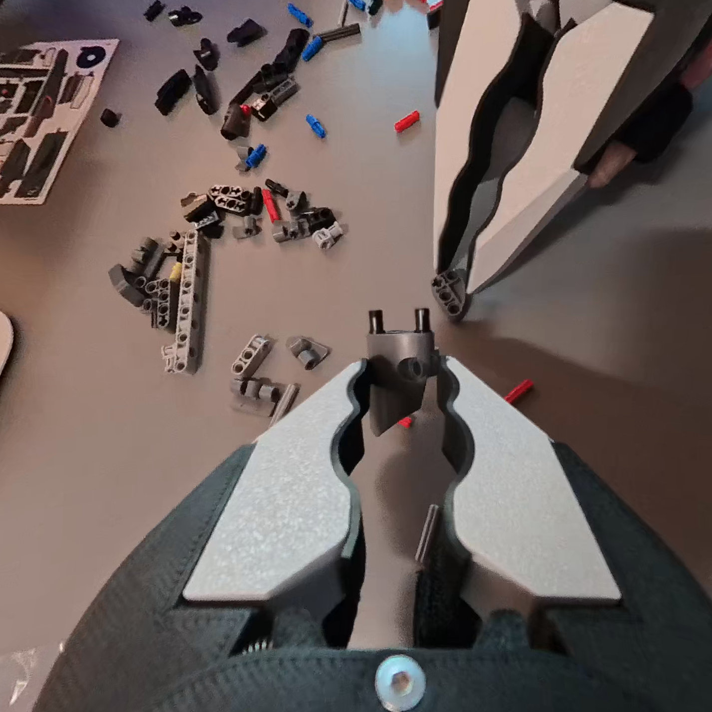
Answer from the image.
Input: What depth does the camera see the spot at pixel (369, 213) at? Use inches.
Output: 9.1 inches
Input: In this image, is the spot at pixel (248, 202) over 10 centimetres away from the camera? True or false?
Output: true
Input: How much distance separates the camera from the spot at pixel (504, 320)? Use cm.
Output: 18.4 centimetres
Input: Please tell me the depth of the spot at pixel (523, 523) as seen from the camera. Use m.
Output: 0.067 metres
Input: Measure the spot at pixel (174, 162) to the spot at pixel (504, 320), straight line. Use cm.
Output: 23.8 centimetres
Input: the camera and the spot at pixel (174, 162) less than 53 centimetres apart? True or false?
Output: true
